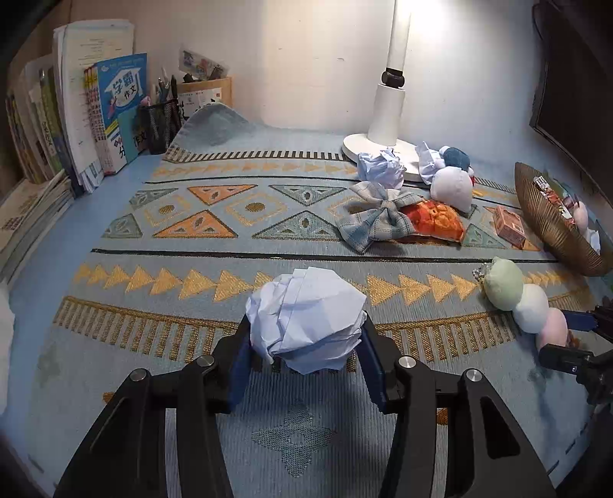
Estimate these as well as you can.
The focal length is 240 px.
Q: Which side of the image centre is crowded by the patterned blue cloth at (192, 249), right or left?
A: Left
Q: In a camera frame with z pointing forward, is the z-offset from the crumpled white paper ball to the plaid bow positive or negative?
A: Positive
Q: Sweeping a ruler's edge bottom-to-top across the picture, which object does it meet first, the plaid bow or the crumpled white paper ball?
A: The crumpled white paper ball
